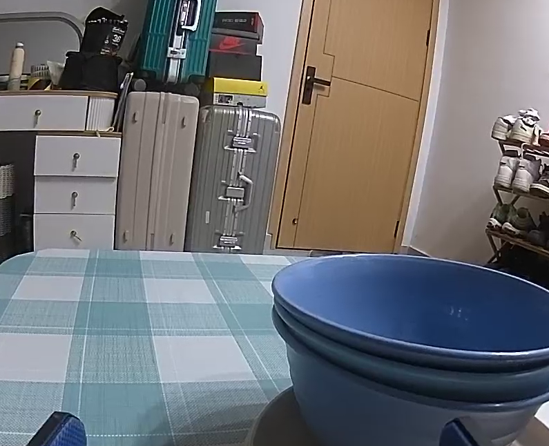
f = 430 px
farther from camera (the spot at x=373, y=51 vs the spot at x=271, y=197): spot at x=373, y=51
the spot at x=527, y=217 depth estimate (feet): 7.0
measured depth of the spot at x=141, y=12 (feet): 7.4
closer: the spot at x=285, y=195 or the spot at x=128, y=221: spot at x=128, y=221
